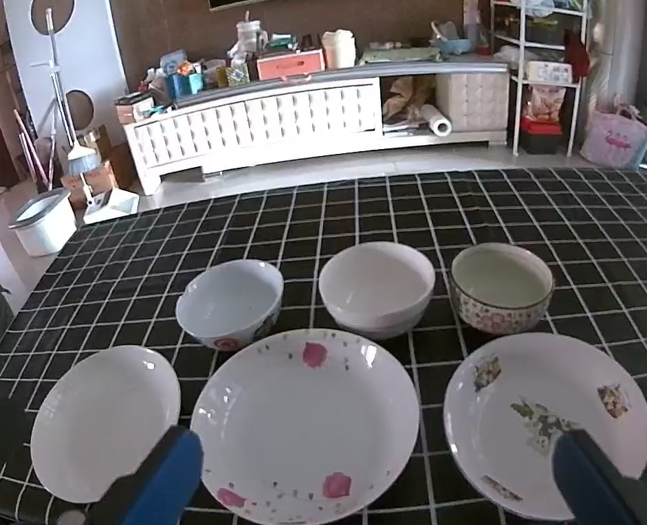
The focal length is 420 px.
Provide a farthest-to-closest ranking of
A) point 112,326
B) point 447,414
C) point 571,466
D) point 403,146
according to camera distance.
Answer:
point 403,146 > point 112,326 > point 447,414 > point 571,466

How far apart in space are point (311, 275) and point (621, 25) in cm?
194.7

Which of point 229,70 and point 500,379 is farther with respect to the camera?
point 229,70

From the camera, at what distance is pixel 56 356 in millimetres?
473

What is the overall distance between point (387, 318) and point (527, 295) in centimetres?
14.2

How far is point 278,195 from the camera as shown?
2.346 feet

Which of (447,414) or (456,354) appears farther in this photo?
(456,354)

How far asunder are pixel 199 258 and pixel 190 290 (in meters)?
0.16

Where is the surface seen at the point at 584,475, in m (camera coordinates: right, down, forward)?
(0.058, 0.048, 0.073)

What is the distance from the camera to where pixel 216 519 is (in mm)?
284

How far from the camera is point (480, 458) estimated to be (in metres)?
0.28

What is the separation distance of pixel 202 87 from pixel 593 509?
1.97m

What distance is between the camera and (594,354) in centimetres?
31.6

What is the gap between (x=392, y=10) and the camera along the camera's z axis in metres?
1.78

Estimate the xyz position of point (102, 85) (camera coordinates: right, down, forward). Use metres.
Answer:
(-1.239, -0.993, 1.947)

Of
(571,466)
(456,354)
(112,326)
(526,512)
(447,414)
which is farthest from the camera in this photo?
(112,326)

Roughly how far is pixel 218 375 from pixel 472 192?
486 millimetres

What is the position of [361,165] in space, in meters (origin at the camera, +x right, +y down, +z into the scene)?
(0.162, -0.437, 1.849)

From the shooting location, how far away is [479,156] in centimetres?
180.6

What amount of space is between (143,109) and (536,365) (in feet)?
6.18

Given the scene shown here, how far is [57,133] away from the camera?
1.96 metres

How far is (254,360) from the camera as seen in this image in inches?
15.06

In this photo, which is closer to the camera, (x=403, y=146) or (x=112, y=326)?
(x=112, y=326)
